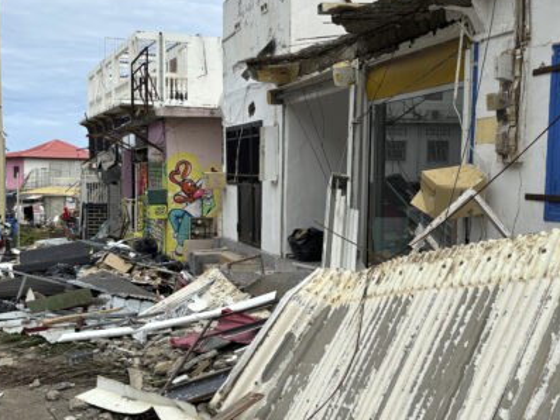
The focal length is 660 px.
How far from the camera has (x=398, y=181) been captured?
9944mm

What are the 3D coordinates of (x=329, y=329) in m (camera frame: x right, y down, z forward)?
(0.42, 1.02, 5.58)

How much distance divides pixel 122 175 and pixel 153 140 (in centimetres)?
622

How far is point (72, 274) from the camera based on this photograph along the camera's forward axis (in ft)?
48.9

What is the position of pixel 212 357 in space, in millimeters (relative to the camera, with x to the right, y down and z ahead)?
(-794, 1734, 7720)

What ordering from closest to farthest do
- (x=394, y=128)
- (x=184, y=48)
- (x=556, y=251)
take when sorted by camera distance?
1. (x=556, y=251)
2. (x=394, y=128)
3. (x=184, y=48)

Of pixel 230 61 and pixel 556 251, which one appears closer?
pixel 556 251

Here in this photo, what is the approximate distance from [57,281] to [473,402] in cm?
1104

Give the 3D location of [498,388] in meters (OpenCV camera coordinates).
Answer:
(1.26, 1.03, 3.73)

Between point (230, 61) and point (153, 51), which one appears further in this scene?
point (153, 51)

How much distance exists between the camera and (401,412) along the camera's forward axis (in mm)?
4197

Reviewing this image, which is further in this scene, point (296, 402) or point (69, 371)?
point (69, 371)

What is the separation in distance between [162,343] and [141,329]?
36 centimetres

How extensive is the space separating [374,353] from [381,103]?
19.4 feet

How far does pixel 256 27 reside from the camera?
1493 centimetres

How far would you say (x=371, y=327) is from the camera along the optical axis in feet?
16.8

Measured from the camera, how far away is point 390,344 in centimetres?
480

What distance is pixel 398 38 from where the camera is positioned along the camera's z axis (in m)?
9.13

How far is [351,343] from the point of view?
520cm

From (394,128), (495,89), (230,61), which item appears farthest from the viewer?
(230,61)

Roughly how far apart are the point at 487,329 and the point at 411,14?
512 cm

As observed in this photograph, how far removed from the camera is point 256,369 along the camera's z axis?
5.77 m

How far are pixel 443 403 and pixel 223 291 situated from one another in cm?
720
